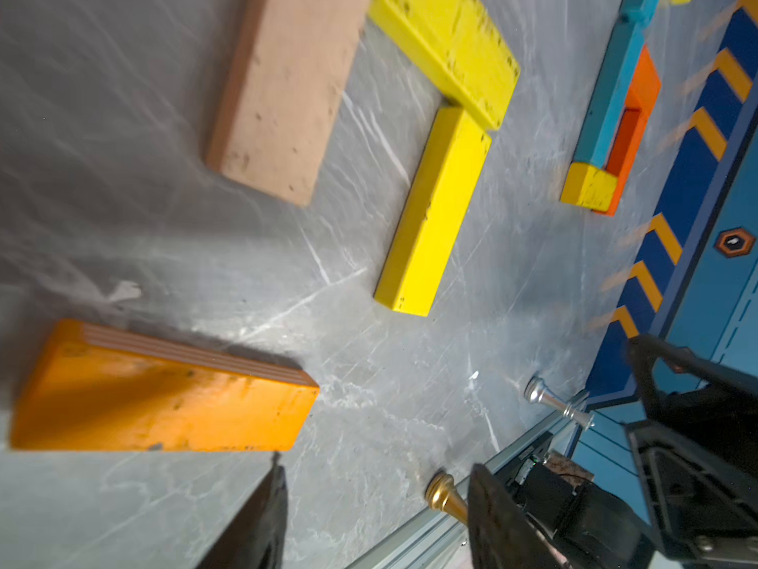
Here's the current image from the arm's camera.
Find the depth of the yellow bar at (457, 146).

6.0 inches

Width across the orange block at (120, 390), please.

1.3 inches

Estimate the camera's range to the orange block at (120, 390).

3.7 inches

